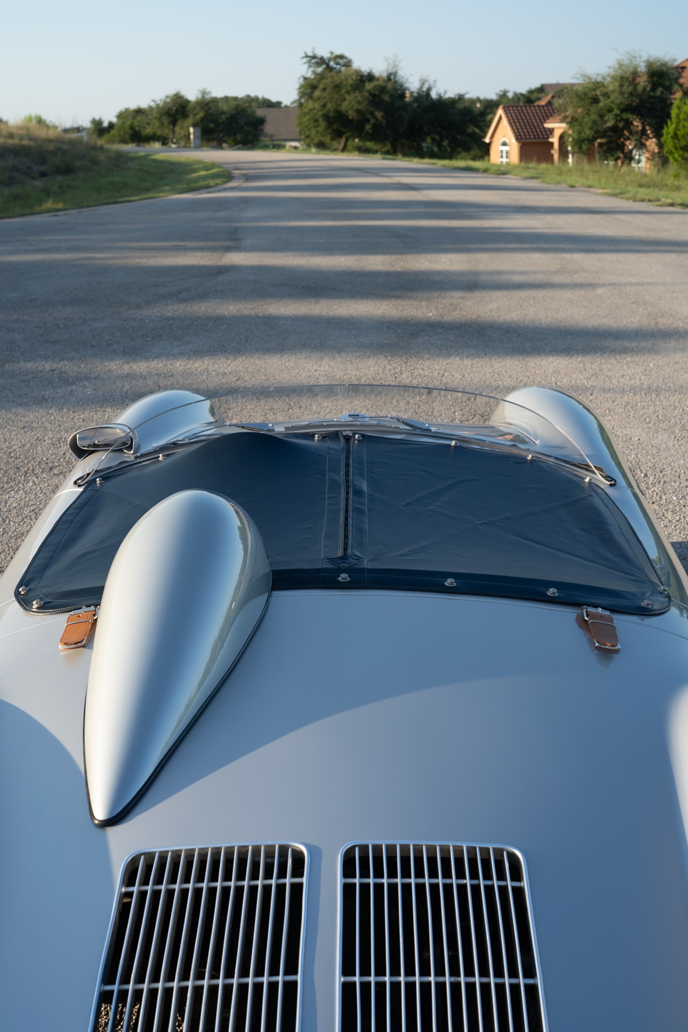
Input: depth from camera for the side mirror near (x=102, y=440)
Roughly is fine. Say it as you would aloud.
Output: One hundred eighty-three centimetres
Input: I want to know how far the point at (x=343, y=487) is from the camera. Roughly is fine. Say it as you would aloud.
Output: One hundred seventy-eight centimetres
Input: How far back from the lens is the point at (x=7, y=879)? Roughly is fine. Say it as you would aloud.
Output: One hundred seventy-one centimetres
